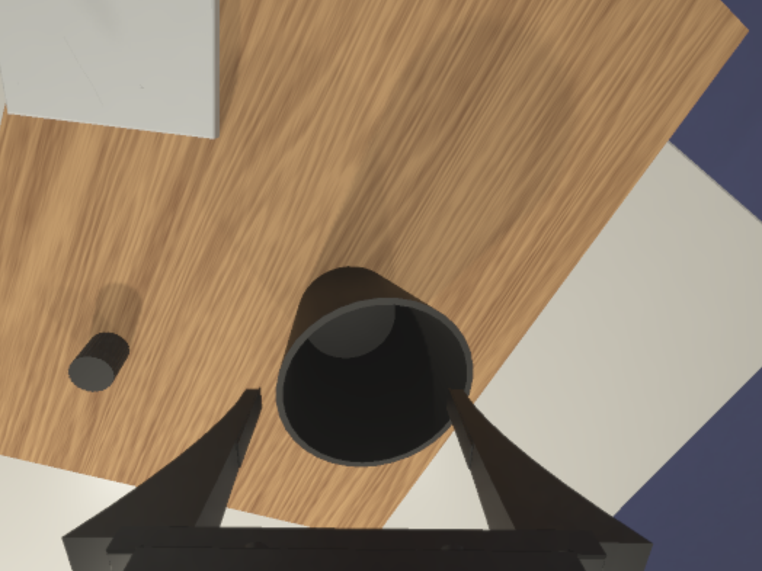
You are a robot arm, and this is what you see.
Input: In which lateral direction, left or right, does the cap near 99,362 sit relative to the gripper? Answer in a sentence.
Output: Relative to the gripper, the cap near 99,362 is on the left.
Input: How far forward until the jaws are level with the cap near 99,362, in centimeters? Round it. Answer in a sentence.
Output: Along where the gripper points, the separation between its tips and the cap near 99,362 is 7 centimeters.
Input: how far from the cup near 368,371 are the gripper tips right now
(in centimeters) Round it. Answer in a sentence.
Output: The separation between the fingertips and the cup near 368,371 measures 12 centimeters.
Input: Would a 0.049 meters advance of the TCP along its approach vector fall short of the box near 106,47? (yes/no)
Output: Yes.
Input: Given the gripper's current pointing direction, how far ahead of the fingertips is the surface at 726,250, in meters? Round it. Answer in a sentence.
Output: The gripper's remaining advance to be level with the surface at 726,250 is 0.17 meters.
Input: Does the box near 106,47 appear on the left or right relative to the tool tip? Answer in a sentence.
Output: To reach the box near 106,47, the hand has to go left.
